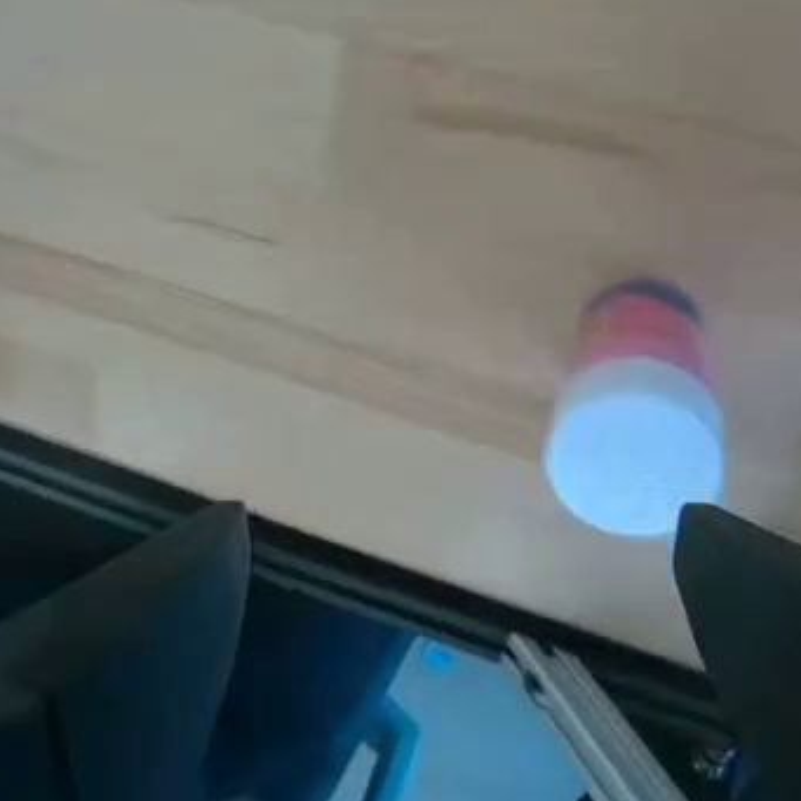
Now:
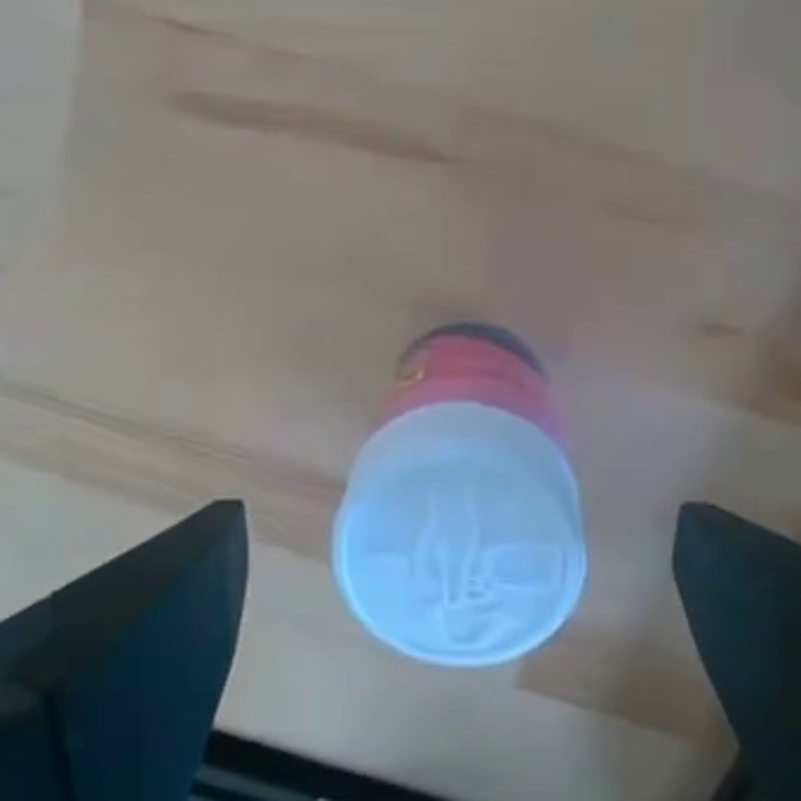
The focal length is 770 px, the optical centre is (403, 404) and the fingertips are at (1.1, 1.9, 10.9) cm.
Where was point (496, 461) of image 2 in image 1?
[660, 403]
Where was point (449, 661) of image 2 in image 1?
[627, 532]
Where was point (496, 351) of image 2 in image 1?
[666, 310]
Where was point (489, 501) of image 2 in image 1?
[654, 431]
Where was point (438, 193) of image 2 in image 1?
[625, 181]
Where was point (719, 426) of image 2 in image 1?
out of view
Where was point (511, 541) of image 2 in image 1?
[669, 459]
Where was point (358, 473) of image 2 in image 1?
[560, 405]
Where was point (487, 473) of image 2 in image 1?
[653, 411]
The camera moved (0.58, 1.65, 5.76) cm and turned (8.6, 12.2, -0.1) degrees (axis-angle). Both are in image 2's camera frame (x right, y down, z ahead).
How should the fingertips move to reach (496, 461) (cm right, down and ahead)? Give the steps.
Same point in image 1: (660, 403)
Lens distortion: small
Without the rotation = (660, 403) rotated by (-8.6, -12.2, 0.1) degrees = (489, 518)
Disparity in y = 518 - 461 = 57 px
Pixels from centre = 518 - 404 = 114 px
Depth = (focal length * move down - pixels from centre * move ahead) / disparity = (770 * 1.65 - 114 * 5.76) / 57 = (1270.5 - 656.64) / 57 = 613.86 / 57 = 10.8 cm
Right of the camera = (x - centre x) * depth / focal length = (496 - 403) * 10.8 / 770 = 1.3 cm
Down from the camera = (y - centre y) * depth / focal length = (461 - 404) * 10.8 / 770 = 0.8 cm
Offset = (right, down, depth) - fingertips = (1.3, 0.8, 10.8) - (1.1, 1.9, 10.9) = (0.2, -1.1, -0.1) cm
Between the fingers? maybe
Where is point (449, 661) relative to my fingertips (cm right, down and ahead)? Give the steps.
Same point in image 1: (627, 532)
Lens distortion: small
Without the rotation = (627, 532) rotated by (-8.6, -12.2, 0.1) degrees = (461, 648)
Disparity in y = 648 - 661 = -13 px
Pixels from centre = 648 - 404 = 244 px
Depth = (focal length * move down - pixels from centre * move ahead) / disparity = (770 * 1.65 - 244 * 5.76) / (-13) = (1270.5 - 1405.44) / (-13) = -134.94 / (-13) = 10.4 cm
Right of the camera = (x - centre x) * depth / focal length = (449 - 403) * 10.4 / 770 = 0.6 cm
Down from the camera = (y - centre y) * depth / focal length = (661 - 404) * 10.4 / 770 = 3.5 cm
Offset = (right, down, depth) - fingertips = (0.6, 3.5, 10.4) - (1.1, 1.9, 10.9) = (-0.5, 1.6, -0.5) cm
Between the fingers? maybe
